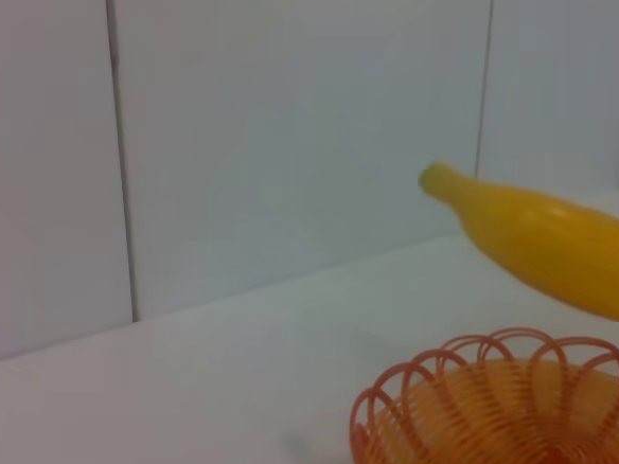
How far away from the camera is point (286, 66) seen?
48.8cm

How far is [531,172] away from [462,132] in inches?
5.91

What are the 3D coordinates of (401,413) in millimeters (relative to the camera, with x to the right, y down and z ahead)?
(40, 80, 284)

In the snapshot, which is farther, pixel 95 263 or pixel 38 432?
pixel 95 263

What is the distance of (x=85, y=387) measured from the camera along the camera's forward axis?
384 millimetres

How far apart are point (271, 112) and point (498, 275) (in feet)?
0.814

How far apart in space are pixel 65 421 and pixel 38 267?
0.106m

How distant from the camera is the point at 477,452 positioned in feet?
0.966

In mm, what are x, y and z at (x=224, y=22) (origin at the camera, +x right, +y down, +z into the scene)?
(-58, -143, 445)

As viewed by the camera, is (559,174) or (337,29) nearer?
(337,29)

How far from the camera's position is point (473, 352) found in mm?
432

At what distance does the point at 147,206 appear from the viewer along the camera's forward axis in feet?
1.463

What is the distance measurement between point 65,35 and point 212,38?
99 millimetres

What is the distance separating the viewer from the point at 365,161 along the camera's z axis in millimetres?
571

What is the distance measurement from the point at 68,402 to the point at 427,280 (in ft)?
1.017

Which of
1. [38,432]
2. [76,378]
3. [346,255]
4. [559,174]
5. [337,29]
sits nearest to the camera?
[38,432]

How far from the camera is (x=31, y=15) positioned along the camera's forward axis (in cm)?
36.7

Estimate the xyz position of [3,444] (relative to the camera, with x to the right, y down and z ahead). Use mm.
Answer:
(-156, 108, 330)

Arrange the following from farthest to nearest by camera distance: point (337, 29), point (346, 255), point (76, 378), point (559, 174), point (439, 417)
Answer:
point (559, 174)
point (346, 255)
point (337, 29)
point (76, 378)
point (439, 417)

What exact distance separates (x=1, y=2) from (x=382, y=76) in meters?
0.304

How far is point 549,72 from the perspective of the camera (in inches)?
28.26

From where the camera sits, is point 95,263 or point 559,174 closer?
point 95,263

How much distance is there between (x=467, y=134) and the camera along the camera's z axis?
0.654 m
